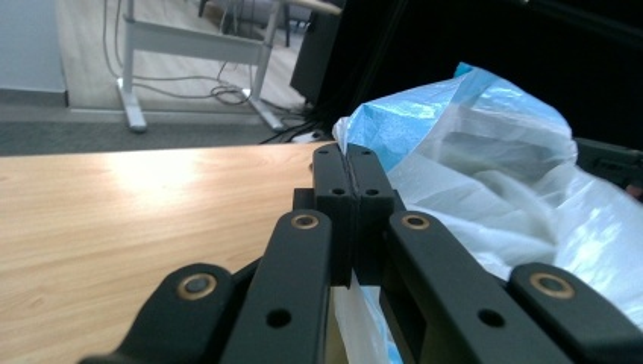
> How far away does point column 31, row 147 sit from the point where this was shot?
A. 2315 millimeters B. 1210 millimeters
B
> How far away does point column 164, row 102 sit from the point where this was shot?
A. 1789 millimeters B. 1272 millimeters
A
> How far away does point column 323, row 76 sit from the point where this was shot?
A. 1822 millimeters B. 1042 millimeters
A
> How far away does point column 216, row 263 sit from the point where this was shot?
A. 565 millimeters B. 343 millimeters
B
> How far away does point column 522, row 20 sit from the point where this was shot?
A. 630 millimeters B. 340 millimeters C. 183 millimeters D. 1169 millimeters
D
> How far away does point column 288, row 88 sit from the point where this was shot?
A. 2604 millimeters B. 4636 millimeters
A
